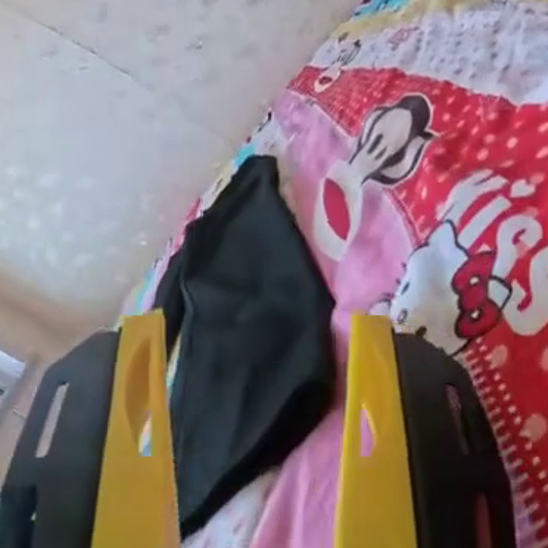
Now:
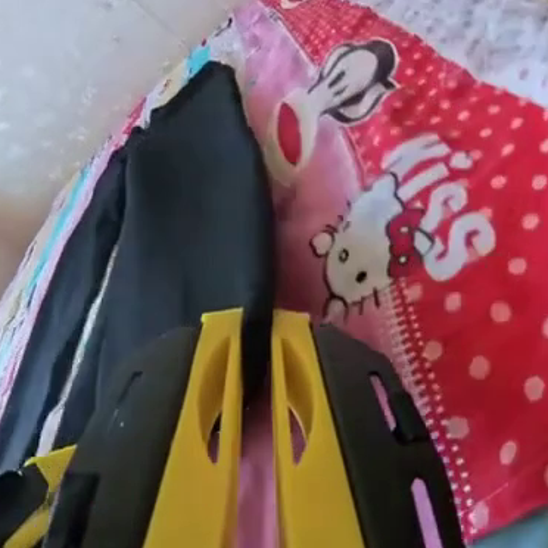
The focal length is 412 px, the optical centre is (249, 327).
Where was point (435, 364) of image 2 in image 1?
[539, 445]
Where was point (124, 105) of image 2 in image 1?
[180, 208]
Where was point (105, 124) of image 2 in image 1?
[164, 228]
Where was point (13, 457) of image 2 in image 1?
out of view
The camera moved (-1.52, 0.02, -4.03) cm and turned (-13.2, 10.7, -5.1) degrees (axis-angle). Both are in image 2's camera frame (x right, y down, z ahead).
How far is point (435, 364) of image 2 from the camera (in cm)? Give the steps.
In image 1: (539, 445)
Lens distortion: too large to triangulate
Estimated depth ≈ 17.5 cm
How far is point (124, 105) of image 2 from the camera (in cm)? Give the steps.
In image 1: (180, 208)
Lens distortion: too large to triangulate
Estimated depth ≈ 162.0 cm
